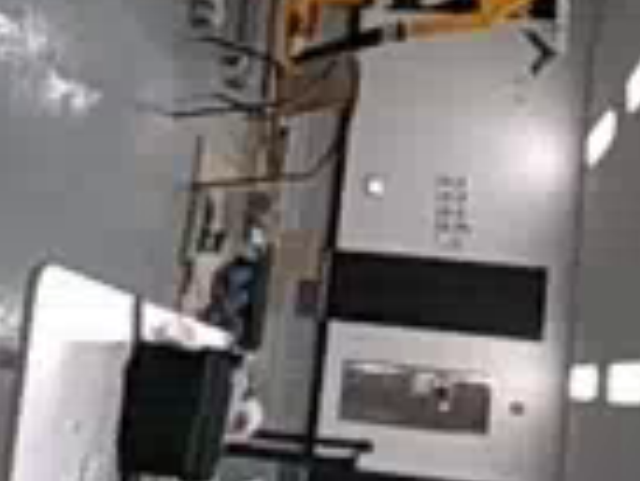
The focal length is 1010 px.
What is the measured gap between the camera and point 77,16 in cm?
329.7

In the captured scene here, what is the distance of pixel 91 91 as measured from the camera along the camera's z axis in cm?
344.1

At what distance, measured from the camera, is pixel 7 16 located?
2.825m

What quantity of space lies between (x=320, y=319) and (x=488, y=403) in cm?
162.8

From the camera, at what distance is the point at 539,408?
8.804 m

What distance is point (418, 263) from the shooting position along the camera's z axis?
28.841 ft

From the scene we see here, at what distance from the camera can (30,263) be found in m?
3.017

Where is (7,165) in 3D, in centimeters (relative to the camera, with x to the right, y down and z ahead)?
(-89.0, -21.3, 285.7)

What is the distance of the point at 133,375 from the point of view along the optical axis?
1.582 meters

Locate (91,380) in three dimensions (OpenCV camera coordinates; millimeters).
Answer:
(-322, 197, 1419)

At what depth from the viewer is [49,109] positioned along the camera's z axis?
310.7 centimetres

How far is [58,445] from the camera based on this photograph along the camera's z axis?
4.291 feet

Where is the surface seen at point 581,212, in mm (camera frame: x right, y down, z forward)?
(2248, -244, 8760)
